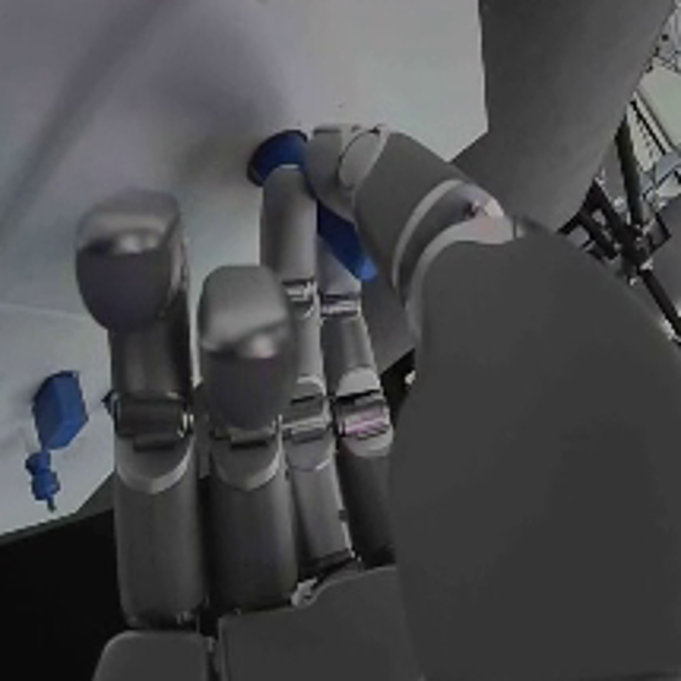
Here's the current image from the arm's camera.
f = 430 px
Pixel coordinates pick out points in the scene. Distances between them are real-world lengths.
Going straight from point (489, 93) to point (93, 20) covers 0.178 m.
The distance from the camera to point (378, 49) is 0.123 m.
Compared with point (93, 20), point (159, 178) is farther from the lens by 0.042 m.
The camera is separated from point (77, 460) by 0.240 m.
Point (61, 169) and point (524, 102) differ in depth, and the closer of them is point (61, 169).
